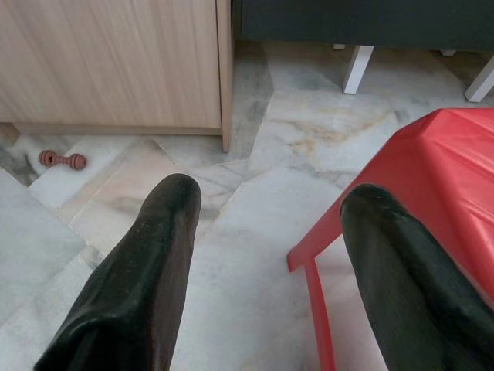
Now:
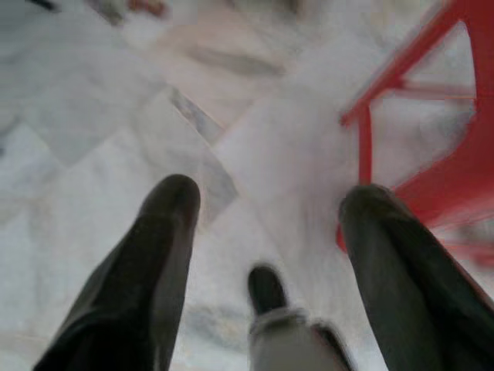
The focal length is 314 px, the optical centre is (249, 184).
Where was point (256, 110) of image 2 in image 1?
[192, 265]
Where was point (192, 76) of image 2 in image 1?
[115, 232]
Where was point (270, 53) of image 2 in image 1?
[202, 196]
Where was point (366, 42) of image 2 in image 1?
[299, 174]
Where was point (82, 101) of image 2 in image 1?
out of view
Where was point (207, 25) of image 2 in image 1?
[132, 174]
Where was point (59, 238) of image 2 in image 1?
out of view
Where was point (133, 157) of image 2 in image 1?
[34, 353]
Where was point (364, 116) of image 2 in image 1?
[311, 269]
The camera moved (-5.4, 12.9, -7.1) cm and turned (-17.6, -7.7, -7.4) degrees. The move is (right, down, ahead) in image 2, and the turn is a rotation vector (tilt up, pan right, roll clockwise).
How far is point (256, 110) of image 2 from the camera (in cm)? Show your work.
Match in image 1: (192, 265)
Lens distortion: small
With the camera's turn undone = (192, 265) rotated by (17.6, 7.7, 7.4) degrees = (233, 161)
Disparity in y = 161 − 110 = 51 px
Pixels from centre = 161 − 184 = -23 px
Depth = (focal length × move down − pixels from centre × move ahead) / disparity = (314 × 12.9 − (-23) × (-7.1)) / 51 = (4050.6 − 163.3) / 51 = 3887.3 / 51 = 76.2 cm
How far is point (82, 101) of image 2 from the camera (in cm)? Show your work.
Match in image 1: out of view, so can't triangulate
Depth ≈ 79.8 cm
